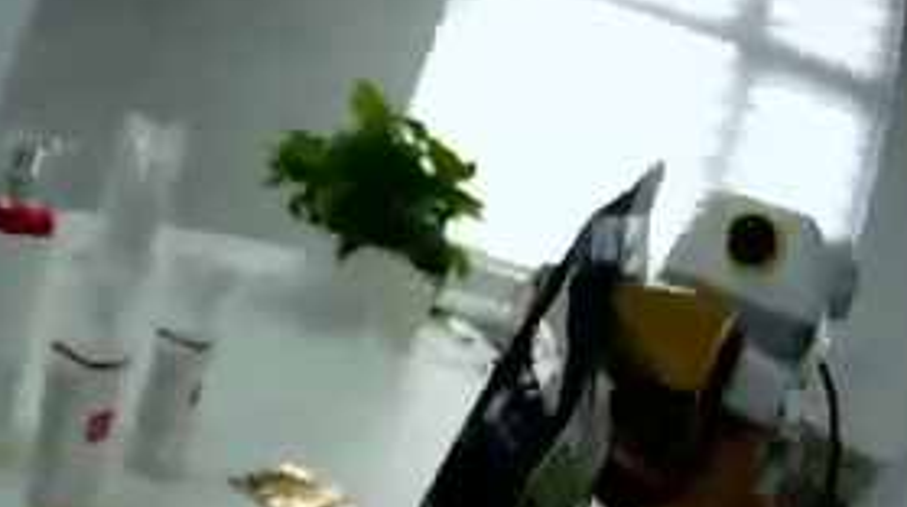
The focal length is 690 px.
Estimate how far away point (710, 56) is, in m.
2.15
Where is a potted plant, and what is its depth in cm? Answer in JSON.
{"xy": [378, 186], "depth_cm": 106.1}
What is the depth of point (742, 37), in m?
2.10
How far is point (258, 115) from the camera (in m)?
2.84
